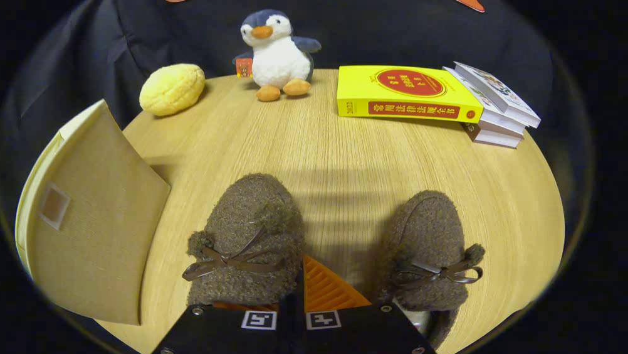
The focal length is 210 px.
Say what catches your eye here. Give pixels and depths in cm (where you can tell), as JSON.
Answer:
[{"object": "yellow bun-shaped plush", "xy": [172, 89], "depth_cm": 32.7}, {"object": "yellow book", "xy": [405, 93], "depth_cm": 29.6}, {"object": "wooden table", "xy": [324, 153], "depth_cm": 29.3}, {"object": "penguin plush", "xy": [277, 56], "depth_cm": 32.6}, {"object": "beige fabric storage box", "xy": [86, 222]}]

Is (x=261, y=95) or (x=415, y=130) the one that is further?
(x=261, y=95)

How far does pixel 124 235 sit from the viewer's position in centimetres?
15.1

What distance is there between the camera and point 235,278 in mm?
94

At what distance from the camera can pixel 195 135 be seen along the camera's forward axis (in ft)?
1.103

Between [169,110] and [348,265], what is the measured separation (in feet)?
1.605

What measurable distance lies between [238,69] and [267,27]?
136 mm

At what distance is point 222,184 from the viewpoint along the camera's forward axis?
26.7 centimetres

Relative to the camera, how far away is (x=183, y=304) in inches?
5.98

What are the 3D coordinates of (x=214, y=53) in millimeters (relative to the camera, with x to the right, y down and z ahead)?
(-331, -493, 523)

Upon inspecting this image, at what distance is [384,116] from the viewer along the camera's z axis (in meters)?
0.321

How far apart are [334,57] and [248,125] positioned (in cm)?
37.7

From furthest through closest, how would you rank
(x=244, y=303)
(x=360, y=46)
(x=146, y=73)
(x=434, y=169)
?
(x=146, y=73) > (x=360, y=46) > (x=434, y=169) > (x=244, y=303)

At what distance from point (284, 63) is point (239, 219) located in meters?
0.348

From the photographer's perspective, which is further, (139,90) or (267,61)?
(139,90)

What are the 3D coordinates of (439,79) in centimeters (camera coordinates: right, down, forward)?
(26.9, -22.8, 32.3)

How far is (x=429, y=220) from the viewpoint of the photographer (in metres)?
0.153

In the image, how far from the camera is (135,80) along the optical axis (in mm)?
515
